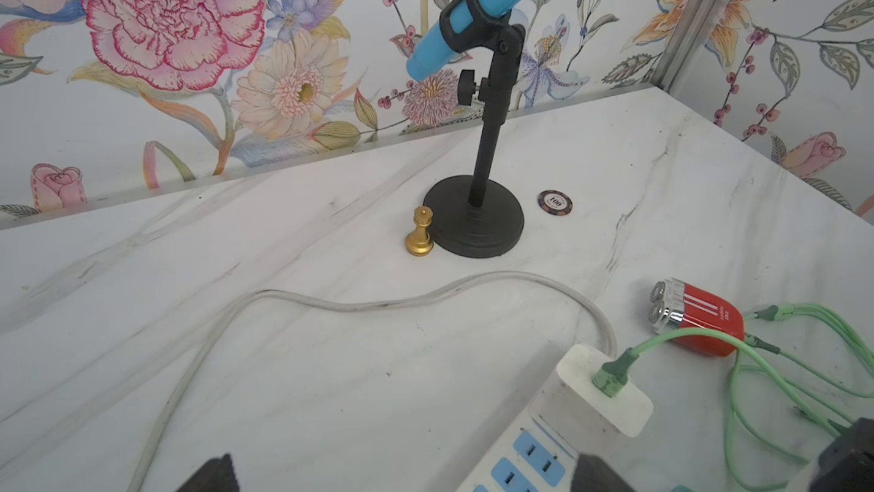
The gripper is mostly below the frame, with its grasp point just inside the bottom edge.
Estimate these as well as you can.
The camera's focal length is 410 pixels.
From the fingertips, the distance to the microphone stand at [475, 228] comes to fourteen inches.
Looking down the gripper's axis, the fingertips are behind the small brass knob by twelve inches.
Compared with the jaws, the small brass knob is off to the right.
